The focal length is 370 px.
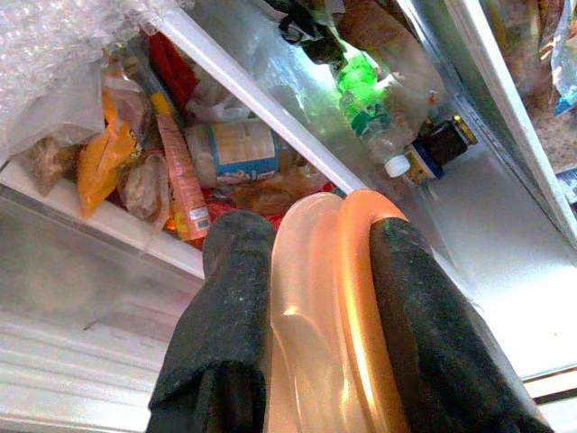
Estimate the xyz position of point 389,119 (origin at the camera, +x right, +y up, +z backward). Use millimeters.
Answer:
(141, 138, -526)

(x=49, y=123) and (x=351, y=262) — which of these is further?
(x=49, y=123)

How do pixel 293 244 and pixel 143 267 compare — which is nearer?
pixel 293 244

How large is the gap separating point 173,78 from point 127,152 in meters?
0.134

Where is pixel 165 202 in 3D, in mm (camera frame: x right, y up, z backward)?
(-140, 14, -406)

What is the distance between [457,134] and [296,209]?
60.7cm

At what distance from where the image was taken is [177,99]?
45.9cm

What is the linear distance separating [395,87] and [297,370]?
0.570 meters

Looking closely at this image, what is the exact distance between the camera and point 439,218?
631 millimetres

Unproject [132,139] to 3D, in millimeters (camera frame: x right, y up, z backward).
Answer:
(-164, 79, -377)

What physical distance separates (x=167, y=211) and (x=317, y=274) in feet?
1.193

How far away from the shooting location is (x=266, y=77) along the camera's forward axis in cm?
51.0

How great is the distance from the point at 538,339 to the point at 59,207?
23.64 inches

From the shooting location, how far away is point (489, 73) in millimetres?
269

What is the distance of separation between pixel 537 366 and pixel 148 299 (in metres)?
0.523

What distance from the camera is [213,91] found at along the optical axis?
1.450ft

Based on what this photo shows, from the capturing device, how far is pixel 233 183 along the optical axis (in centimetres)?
49.0

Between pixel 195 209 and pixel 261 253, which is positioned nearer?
pixel 261 253

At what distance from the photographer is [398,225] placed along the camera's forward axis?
0.084 m

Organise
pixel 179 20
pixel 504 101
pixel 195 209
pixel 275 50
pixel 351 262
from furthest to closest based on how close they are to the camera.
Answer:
pixel 275 50
pixel 195 209
pixel 504 101
pixel 179 20
pixel 351 262

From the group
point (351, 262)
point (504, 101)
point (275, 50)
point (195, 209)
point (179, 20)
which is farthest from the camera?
point (275, 50)

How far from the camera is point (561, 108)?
27.4 centimetres

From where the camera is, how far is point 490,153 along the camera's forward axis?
61.7 centimetres
